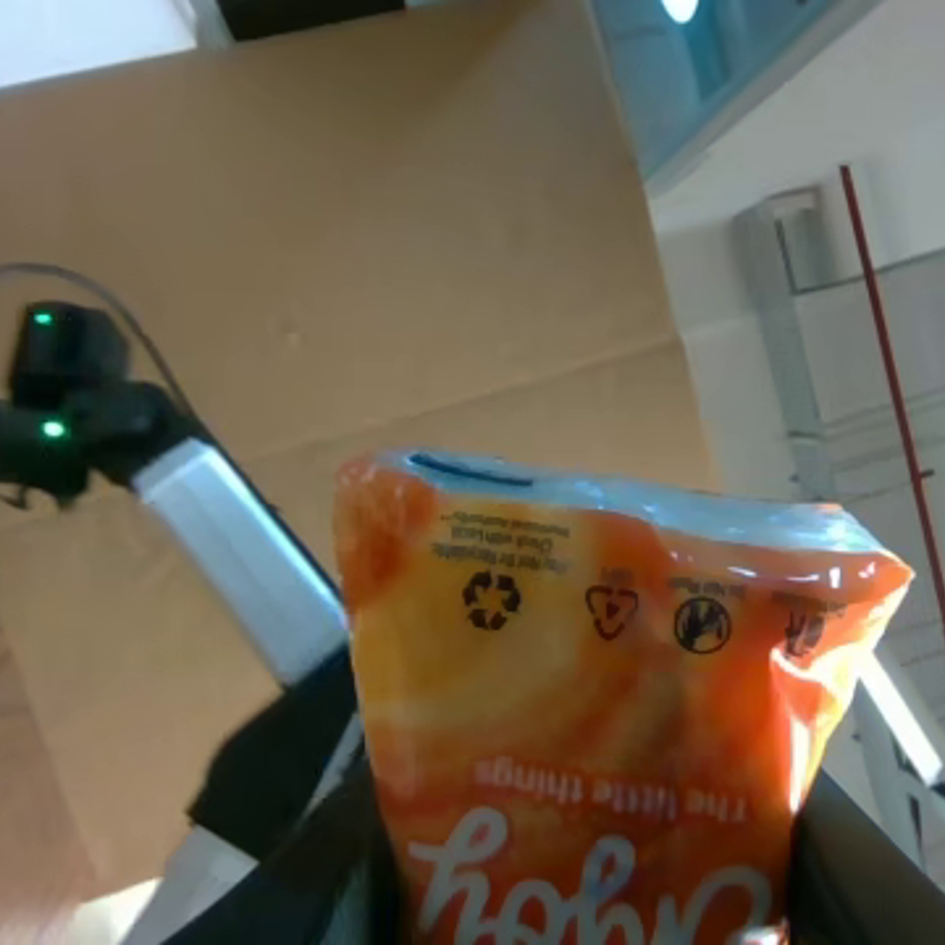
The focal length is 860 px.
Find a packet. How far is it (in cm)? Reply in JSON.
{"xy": [618, 628], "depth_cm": 7.3}
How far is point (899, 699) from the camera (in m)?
1.93
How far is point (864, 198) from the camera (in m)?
2.08
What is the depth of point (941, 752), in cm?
191.2
